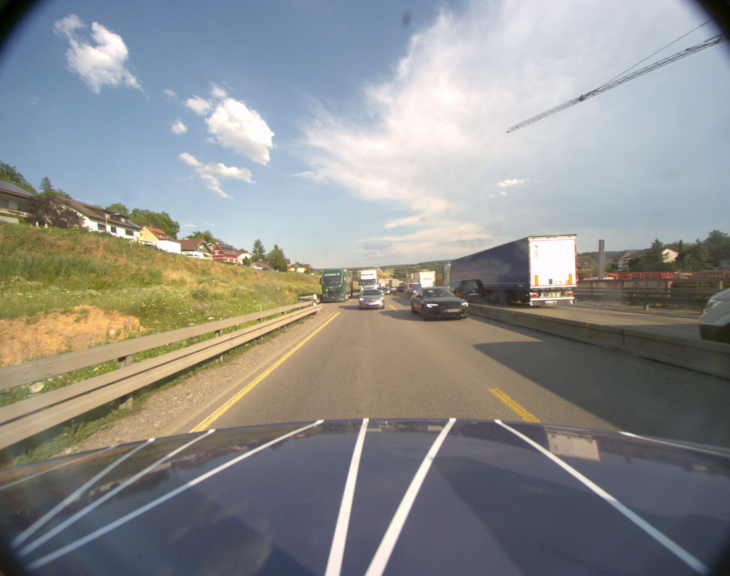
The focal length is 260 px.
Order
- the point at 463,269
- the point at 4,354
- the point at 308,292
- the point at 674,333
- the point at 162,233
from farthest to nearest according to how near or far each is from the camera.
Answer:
1. the point at 162,233
2. the point at 308,292
3. the point at 463,269
4. the point at 674,333
5. the point at 4,354

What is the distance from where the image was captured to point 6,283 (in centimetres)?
1402

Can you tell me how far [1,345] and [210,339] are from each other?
575cm

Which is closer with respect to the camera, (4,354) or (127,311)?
(4,354)

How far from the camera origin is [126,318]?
336 inches

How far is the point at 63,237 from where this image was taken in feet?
76.3

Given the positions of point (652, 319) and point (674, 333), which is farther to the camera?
point (652, 319)

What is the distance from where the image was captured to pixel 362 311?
17548 millimetres

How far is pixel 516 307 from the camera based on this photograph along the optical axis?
16.2 meters

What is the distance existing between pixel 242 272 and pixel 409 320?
61.0 m

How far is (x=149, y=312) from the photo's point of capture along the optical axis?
9.05 metres

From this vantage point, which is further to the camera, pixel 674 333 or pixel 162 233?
pixel 162 233

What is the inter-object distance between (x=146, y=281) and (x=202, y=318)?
57.9 ft

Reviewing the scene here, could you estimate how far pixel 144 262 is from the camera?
2871 cm

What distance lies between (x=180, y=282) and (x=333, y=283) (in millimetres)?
16222

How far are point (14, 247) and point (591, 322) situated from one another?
109 feet

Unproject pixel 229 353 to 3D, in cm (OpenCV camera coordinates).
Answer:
(-268, 123, 503)

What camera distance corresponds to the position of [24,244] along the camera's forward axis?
18.1 m

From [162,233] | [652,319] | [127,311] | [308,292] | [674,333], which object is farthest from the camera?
[162,233]

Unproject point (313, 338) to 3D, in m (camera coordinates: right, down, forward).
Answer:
(-1.79, 1.60, 8.66)

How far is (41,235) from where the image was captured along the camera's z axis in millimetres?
19495

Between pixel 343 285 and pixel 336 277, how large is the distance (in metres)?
1.20

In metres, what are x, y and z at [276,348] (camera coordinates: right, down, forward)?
(-2.52, 1.63, 7.18)
